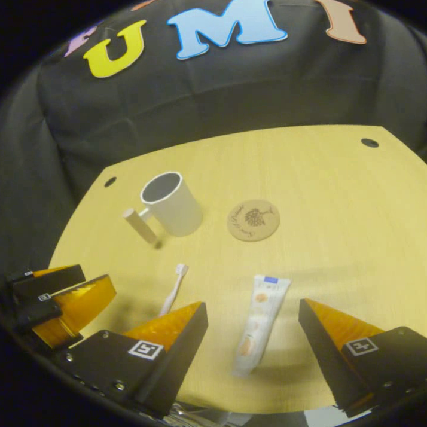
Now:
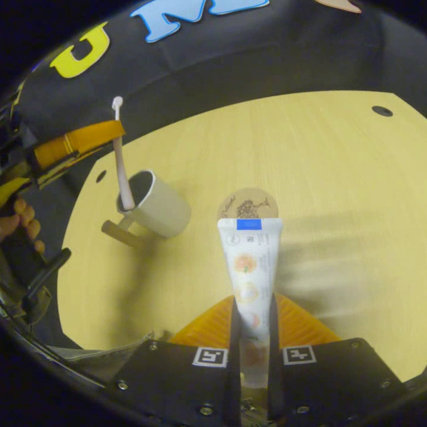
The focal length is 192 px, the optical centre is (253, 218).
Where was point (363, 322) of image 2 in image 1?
[357, 308]
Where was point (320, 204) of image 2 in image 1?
[314, 213]
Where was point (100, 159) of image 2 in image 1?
[109, 166]
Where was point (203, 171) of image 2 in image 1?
[215, 185]
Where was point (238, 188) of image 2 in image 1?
[246, 199]
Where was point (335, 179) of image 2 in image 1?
[327, 195]
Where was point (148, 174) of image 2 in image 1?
[174, 175]
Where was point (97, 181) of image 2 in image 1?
[105, 186]
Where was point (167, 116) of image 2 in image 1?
[181, 136]
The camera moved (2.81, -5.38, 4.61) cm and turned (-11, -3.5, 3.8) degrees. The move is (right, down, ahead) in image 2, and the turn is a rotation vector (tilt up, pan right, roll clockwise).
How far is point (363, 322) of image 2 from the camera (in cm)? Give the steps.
Match in image 1: (357, 308)
Lens distortion: too large to triangulate
Estimated depth ≈ 16.4 cm
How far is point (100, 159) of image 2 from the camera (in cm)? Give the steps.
Match in image 1: (109, 166)
Lens distortion: too large to triangulate
Estimated depth ≈ 57.9 cm
